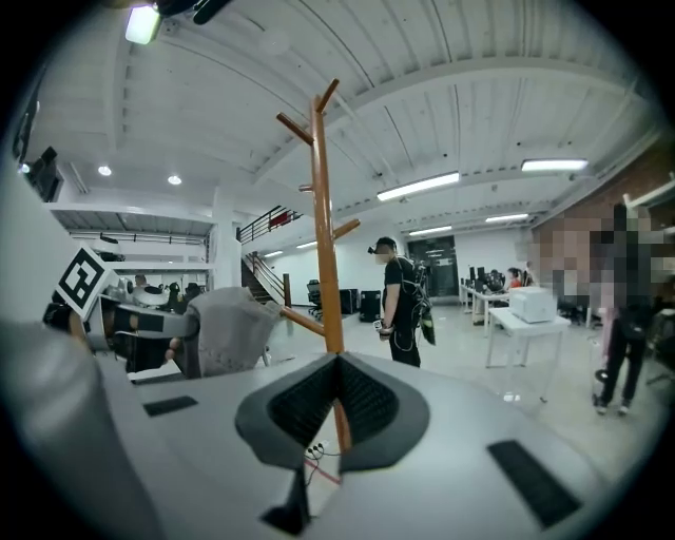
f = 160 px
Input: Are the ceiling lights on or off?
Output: On
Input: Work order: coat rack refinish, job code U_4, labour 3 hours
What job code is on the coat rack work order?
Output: The job code is U_4.
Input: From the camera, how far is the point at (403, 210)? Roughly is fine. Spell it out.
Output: Three hundred fifty-three centimetres.
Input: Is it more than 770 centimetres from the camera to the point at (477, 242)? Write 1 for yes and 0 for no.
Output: 0
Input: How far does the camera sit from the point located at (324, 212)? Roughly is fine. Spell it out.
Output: Twenty-six centimetres.
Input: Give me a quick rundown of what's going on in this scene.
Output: It's a large indoor workspace with white walls, a bright floor and long ceiling lights. A brown wooden pole with pegs stands right in front of the gripper, and a person in dark clothes with gear on their back stands behind it. There are white tables with people around them on the right, and a staircase with railings further back.
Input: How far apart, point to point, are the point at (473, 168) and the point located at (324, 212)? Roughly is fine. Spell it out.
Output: Three hundred eleven centimetres.
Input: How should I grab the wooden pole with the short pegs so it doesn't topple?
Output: Grip the main upright shaft firmly rather than a peg, and move it slowly while keeping it vertical.
